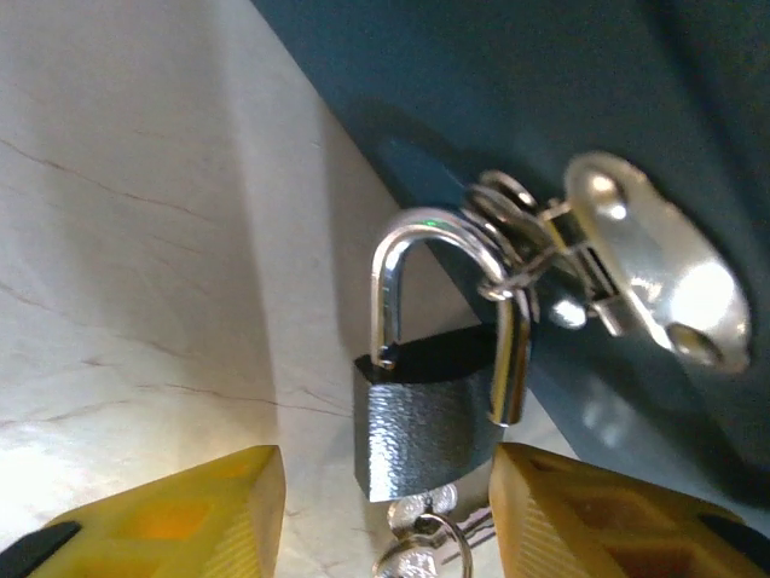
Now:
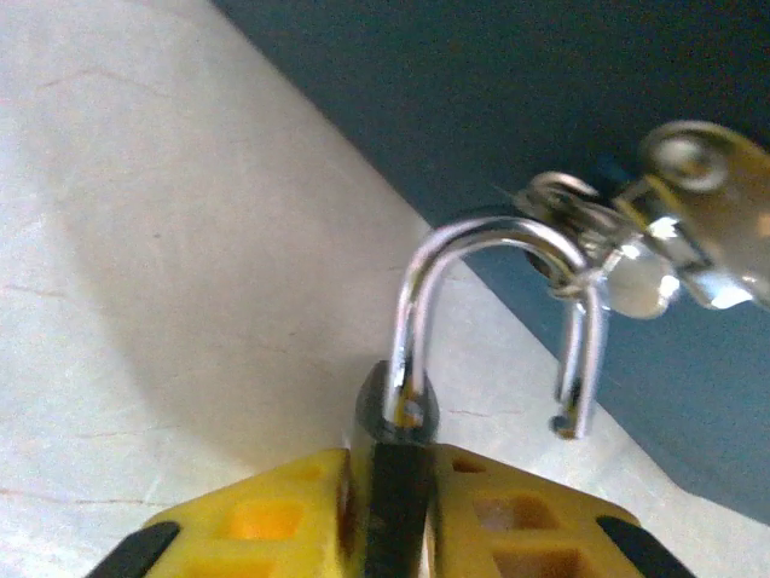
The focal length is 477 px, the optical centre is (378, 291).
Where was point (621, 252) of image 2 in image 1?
moved
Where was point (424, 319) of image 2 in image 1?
moved
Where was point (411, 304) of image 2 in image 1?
moved
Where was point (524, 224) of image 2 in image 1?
moved
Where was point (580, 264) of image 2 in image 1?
moved
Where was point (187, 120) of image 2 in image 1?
out of view
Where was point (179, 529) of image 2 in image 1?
on the gripper
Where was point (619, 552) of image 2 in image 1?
on the gripper
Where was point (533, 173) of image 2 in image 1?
on the gripper
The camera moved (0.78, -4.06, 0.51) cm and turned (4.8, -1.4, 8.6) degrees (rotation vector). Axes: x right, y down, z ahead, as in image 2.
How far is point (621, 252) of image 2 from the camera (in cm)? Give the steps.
Same point in image 1: it moved, so can't triangulate
Depth: about 5.1 cm
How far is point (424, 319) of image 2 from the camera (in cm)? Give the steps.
Same point in image 1: it moved, so can't triangulate
Depth: about 6.2 cm
